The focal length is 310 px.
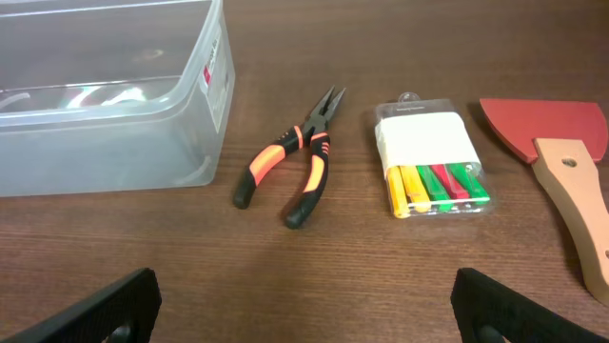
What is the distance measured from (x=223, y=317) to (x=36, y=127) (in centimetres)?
16.7

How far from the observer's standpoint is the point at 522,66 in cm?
33.7

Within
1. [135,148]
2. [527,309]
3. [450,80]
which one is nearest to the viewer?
[527,309]

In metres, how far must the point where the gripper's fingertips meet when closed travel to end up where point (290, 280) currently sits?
0.121

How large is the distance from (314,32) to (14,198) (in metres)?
0.371

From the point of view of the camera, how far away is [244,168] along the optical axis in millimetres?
273

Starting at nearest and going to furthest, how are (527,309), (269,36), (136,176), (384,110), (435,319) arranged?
(527,309)
(435,319)
(136,176)
(384,110)
(269,36)

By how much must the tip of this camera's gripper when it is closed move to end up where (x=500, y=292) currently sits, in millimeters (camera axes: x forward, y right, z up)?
(-23, 47, 6)

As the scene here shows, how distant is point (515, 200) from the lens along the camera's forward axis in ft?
0.767

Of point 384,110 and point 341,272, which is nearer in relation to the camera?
point 341,272

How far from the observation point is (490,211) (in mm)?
230

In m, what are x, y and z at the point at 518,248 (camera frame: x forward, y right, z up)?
(0.210, 0.149, -0.053)

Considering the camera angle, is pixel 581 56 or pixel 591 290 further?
pixel 581 56

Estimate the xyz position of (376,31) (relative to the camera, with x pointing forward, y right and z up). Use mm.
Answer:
(403, 98, 181)

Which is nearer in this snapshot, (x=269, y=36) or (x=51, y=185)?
(x=51, y=185)

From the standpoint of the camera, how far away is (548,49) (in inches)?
13.89

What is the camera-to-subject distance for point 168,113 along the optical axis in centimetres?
19.1

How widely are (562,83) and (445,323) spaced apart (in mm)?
287

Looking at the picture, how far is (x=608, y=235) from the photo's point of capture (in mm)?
195

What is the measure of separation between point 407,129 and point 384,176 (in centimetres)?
4.6

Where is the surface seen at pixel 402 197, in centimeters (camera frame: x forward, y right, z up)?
(22.2, 7.3, -2.0)

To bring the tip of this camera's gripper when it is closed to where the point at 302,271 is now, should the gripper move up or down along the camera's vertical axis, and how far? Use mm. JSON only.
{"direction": "down", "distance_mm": 34}

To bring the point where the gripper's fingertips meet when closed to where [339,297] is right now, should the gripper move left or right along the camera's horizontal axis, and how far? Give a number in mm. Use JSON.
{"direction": "right", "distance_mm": 24}

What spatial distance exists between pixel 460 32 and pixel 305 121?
0.248 metres

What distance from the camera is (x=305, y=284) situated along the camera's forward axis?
0.206 meters

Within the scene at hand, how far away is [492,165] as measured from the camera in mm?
256

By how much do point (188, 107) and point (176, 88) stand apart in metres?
0.015
